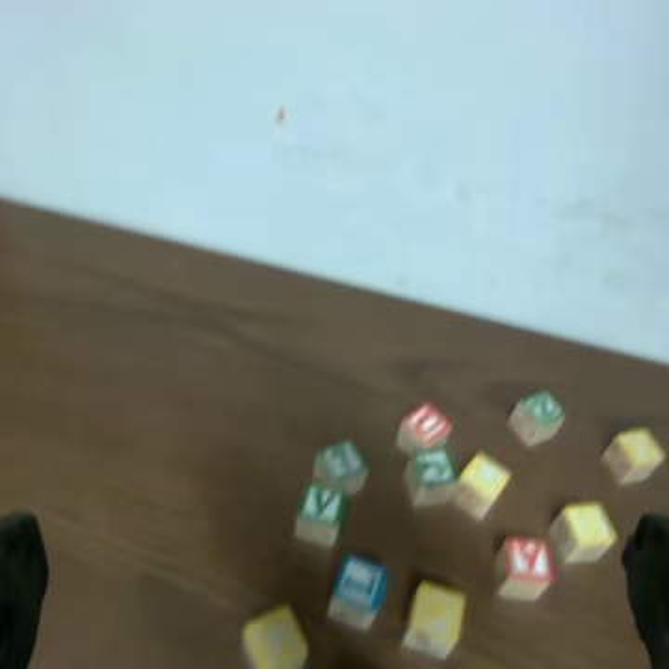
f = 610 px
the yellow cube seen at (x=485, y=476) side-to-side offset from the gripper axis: 0.118 m to the right
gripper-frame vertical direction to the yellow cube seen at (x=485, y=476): down
